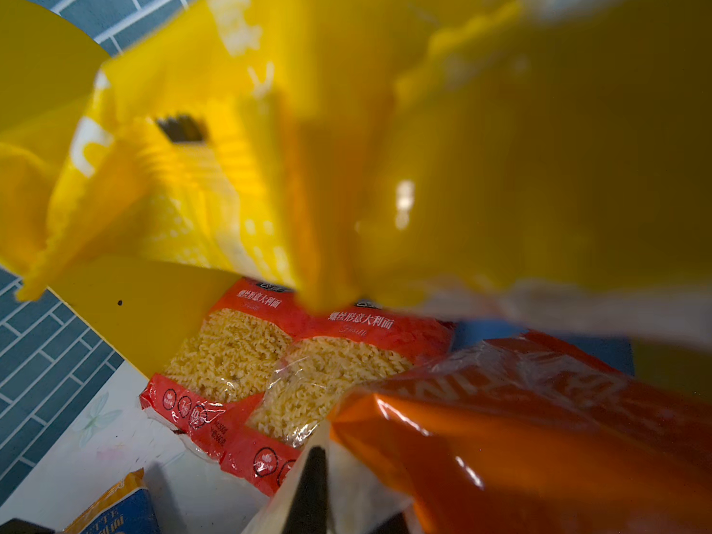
Between pixel x=238, y=497 and pixel x=173, y=410, what's the distance? I need it in mm. Number only.
Answer: 176
Please tell me the depth of pixel x=90, y=441 as seen from the camera. I need it in mm. Number only.
Answer: 587
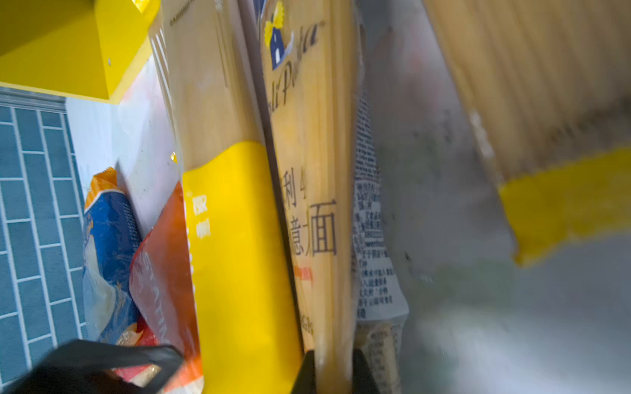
Between pixel x=42, y=362 and pixel x=272, y=340, what's the distance? I need it in mm. Number only.
Answer: 140
Please tell me the depth of pixel x=630, y=59 as seen from the camera. I need it in mm. Number only.
Answer: 52
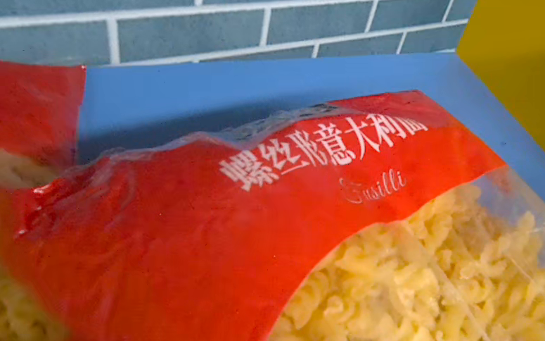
Between pixel x=139, y=251 and pixel x=436, y=225, what's the distance? I need it in mm. Number only.
Answer: 81
Please tell me the depth of pixel x=436, y=257 as seen from the camera. I need it in mm. Number only.
Answer: 126
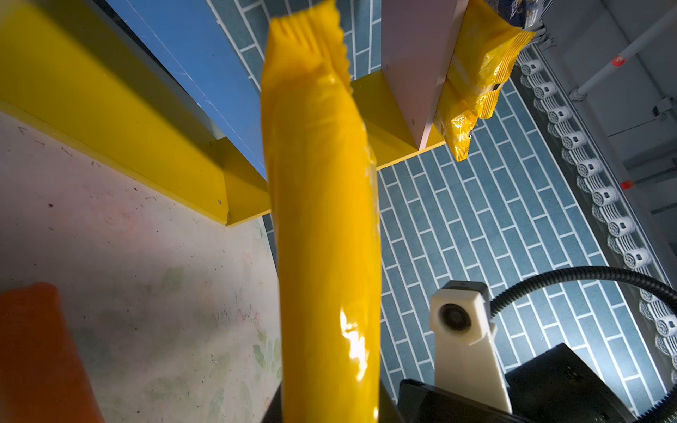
Between pixel x=527, y=325 and pixel x=230, y=331, what's the distance? I need it in mm. Number only.
Answer: 727
Please tell me the depth of pixel x=196, y=208 as seen from the camera. I need it in mm. Number only.
Answer: 391
